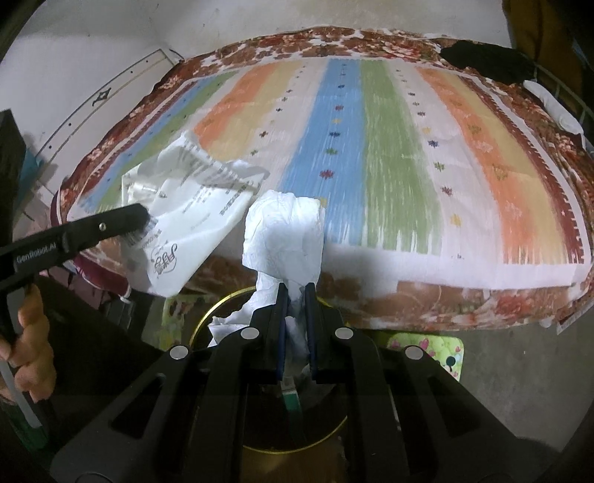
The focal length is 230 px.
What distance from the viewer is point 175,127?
1.865 feet

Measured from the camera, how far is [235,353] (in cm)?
6.6

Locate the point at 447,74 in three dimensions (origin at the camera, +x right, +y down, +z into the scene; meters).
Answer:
(0.575, -0.604, 0.553)

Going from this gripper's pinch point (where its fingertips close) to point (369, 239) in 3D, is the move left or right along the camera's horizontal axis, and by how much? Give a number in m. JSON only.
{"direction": "right", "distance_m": 0.090}

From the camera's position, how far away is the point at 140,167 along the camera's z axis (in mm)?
128

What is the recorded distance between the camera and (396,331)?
47.0 centimetres

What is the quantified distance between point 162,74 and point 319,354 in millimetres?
1594

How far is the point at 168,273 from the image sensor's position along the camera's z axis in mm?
139

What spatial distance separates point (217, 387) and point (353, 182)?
0.999 feet

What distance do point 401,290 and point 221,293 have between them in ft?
1.043

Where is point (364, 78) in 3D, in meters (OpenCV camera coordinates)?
(0.206, -0.463, 0.536)

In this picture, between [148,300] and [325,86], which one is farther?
[148,300]

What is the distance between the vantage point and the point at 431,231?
0.837ft

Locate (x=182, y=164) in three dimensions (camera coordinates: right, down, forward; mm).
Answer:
(-73, -46, 131)

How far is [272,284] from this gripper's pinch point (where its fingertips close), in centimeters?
1.6

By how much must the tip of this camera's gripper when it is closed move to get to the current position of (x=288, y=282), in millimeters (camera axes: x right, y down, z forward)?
(-4, -11, -9)

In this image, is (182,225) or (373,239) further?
(373,239)

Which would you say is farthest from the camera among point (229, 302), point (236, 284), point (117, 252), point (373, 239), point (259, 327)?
point (117, 252)

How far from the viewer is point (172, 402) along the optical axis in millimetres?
44

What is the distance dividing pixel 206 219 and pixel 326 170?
23.3cm

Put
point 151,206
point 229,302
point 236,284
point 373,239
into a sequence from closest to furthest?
1. point 151,206
2. point 373,239
3. point 229,302
4. point 236,284

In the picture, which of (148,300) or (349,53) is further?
(148,300)

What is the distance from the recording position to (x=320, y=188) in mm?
314

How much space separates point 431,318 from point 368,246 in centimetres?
21.5

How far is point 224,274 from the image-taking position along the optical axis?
1.102 ft

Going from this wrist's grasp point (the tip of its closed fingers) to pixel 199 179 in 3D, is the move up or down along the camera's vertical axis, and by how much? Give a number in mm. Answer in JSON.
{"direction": "up", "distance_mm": 74}

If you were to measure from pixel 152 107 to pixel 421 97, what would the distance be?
106.9cm
